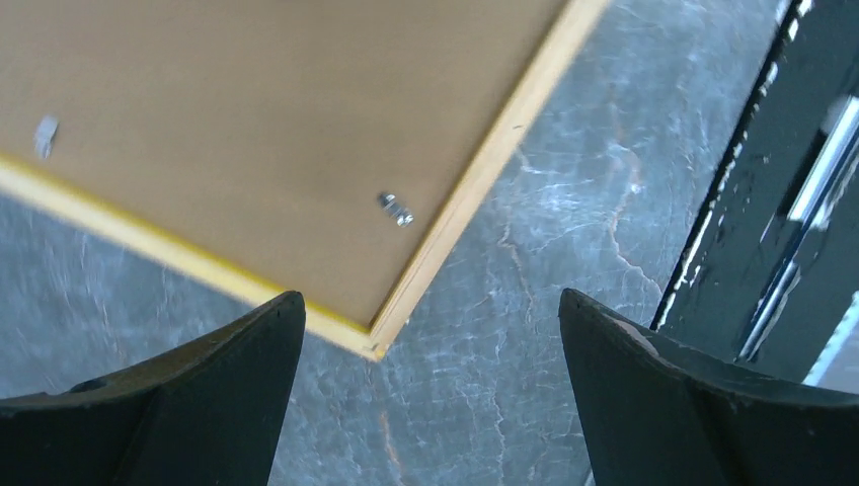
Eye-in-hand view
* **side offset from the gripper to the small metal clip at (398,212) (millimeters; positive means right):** -19
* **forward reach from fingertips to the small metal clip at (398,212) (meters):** 0.094
